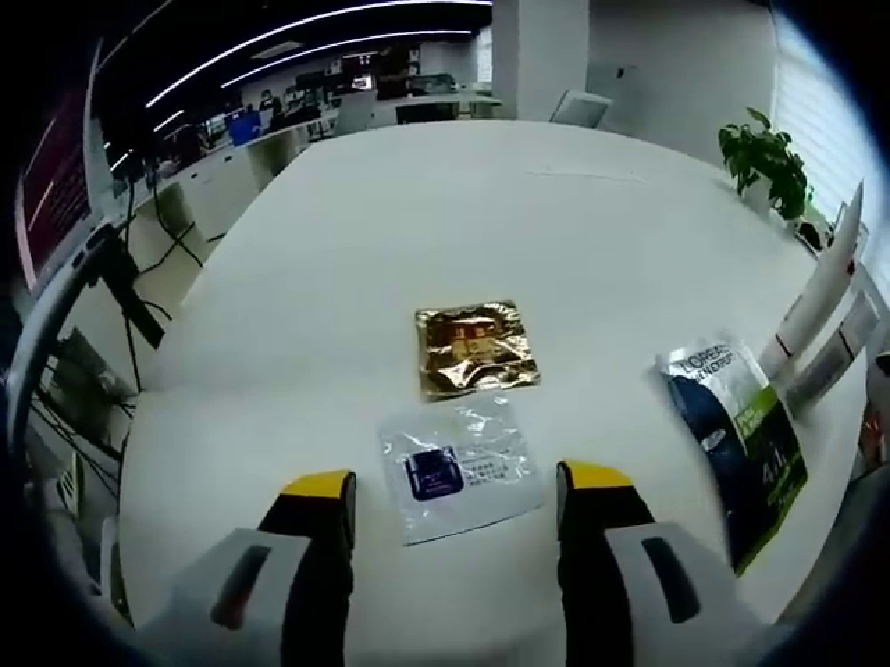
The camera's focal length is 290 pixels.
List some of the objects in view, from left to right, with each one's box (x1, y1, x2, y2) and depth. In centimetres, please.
clear plastic packet: [380, 392, 544, 545], 12.5 cm
gold foil packet: [416, 300, 540, 397], 16.9 cm

